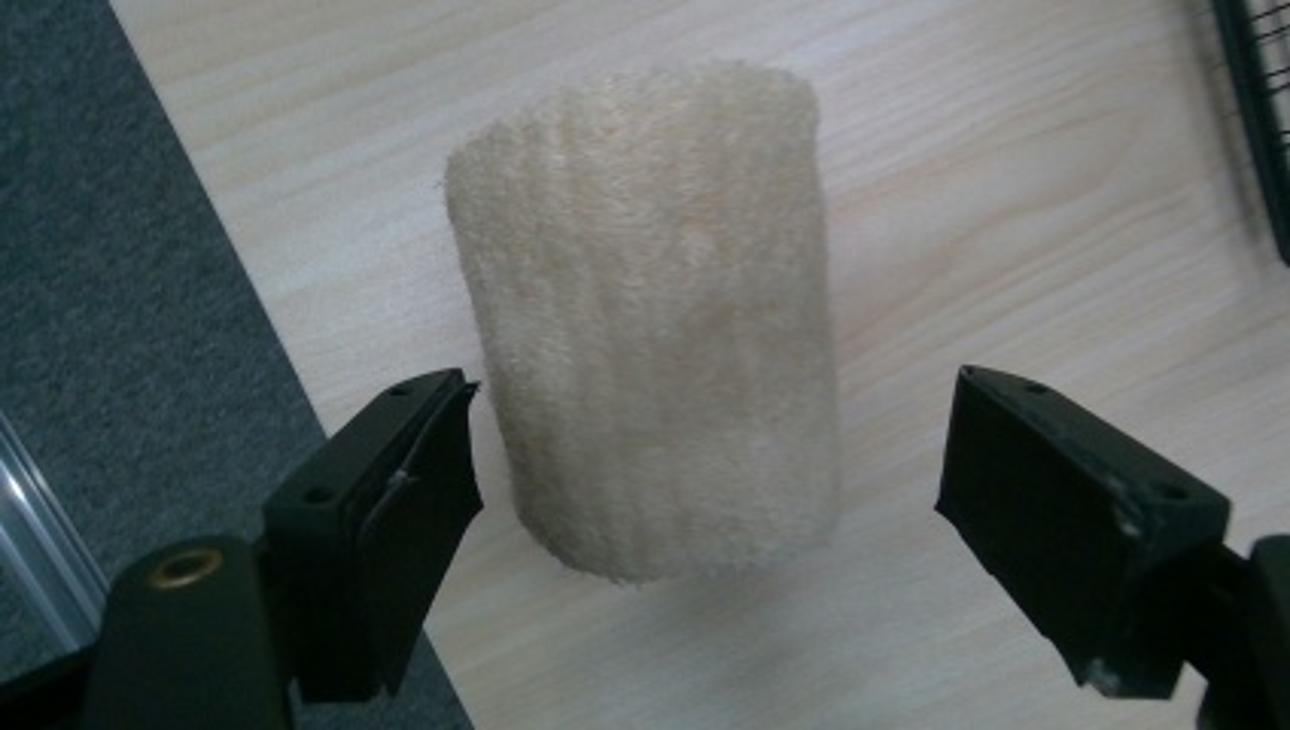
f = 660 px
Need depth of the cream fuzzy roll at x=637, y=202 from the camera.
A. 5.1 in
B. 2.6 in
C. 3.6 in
C

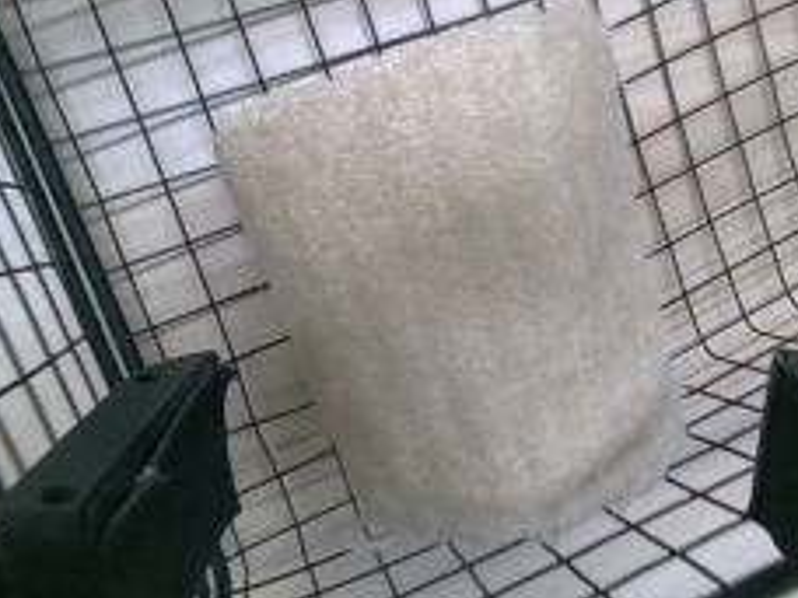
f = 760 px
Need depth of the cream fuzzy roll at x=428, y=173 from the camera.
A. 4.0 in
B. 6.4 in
A

